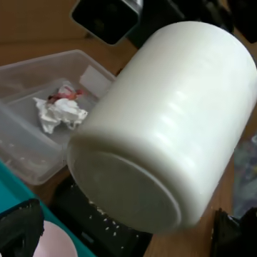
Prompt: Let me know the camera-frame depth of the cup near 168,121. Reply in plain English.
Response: The cup near 168,121 appears at a camera distance of 0.084 meters.

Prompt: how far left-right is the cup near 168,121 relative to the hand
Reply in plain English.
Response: To be in line with the cup near 168,121, the fingertips should slide 0.006 meters right.

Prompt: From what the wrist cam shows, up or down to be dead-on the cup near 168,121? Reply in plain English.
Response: The gripper, to aim squarely at the cup near 168,121, must move in the image up.

